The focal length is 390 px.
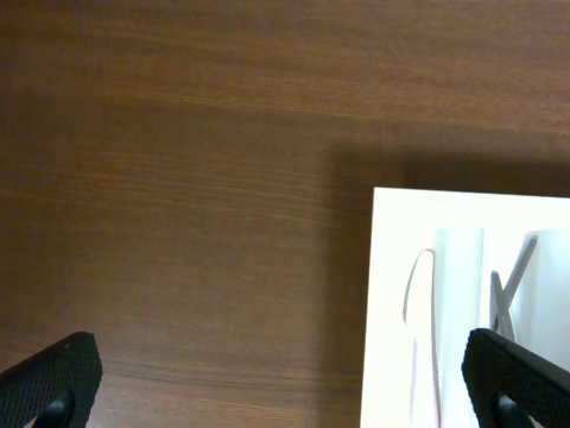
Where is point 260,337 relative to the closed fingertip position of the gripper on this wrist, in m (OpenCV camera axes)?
(-0.022, 0.083, 0.270)

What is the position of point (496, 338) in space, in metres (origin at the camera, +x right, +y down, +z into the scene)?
(0.047, 0.027, 0.085)

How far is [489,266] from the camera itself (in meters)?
0.35

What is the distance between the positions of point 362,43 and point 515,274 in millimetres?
258

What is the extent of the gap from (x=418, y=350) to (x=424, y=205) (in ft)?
0.46

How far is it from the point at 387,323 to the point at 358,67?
0.796 ft

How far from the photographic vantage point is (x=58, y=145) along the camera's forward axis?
0.38m

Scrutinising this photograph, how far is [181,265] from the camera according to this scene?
1.210ft

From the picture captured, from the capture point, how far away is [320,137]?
0.36 metres

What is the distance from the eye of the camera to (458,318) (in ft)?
1.16

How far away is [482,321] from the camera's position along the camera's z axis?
353 mm

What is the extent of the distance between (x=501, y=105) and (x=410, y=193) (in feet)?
0.46

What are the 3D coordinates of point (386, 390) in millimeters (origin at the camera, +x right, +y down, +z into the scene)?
(95, 165, 358)

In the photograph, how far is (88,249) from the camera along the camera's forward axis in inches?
14.67

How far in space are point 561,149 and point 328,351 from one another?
0.29 m

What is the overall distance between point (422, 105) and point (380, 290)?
0.18m

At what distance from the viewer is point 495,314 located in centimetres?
35.2

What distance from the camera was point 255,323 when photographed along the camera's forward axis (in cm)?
36.5

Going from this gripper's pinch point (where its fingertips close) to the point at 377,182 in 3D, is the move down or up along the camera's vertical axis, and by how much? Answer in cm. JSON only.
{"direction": "up", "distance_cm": 6.3}

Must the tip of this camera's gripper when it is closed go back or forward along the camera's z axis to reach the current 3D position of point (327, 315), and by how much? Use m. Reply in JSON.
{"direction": "forward", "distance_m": 0.268}

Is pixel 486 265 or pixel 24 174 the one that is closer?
pixel 486 265

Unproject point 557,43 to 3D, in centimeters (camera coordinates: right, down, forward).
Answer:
(25.5, -16.0, 35.8)

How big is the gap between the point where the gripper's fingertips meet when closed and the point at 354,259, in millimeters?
275
